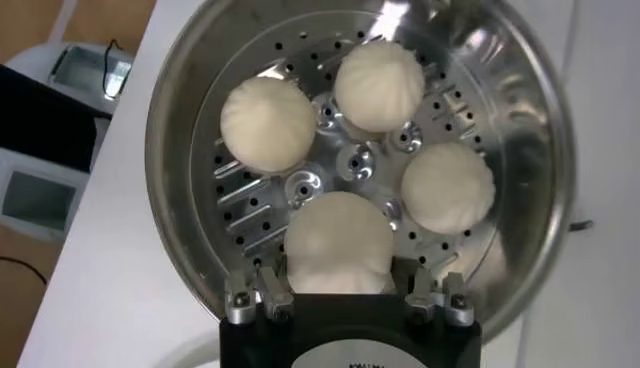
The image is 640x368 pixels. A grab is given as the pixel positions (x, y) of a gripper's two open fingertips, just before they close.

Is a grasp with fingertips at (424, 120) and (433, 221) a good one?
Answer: No

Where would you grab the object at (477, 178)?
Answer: [[428, 139], [456, 240]]

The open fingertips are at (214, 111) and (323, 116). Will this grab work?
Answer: Yes

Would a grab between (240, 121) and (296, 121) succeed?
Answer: No

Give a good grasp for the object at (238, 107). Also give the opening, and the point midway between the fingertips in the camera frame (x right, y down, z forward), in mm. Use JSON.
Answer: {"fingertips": [[213, 138], [324, 120]], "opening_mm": 90, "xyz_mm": [-44, -47, 269]}

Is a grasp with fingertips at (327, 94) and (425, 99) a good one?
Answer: Yes

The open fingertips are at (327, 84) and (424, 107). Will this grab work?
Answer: Yes

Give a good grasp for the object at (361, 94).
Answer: [[333, 60], [420, 119]]

